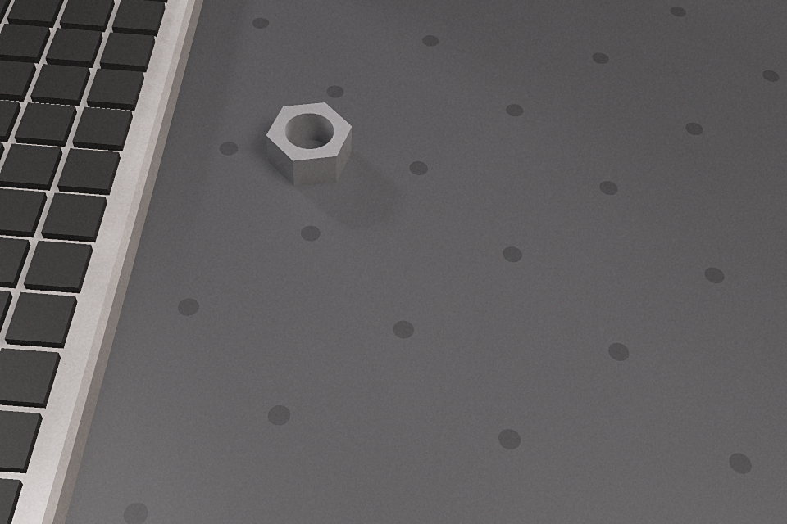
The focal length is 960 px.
closest between the point at (x=64, y=485) and the nut at (x=309, y=128) ... point at (x=64, y=485)
closest between the point at (x=37, y=476) and the point at (x=434, y=97) ... point at (x=37, y=476)
closest between the point at (x=379, y=60) and the point at (x=90, y=257) ... point at (x=90, y=257)
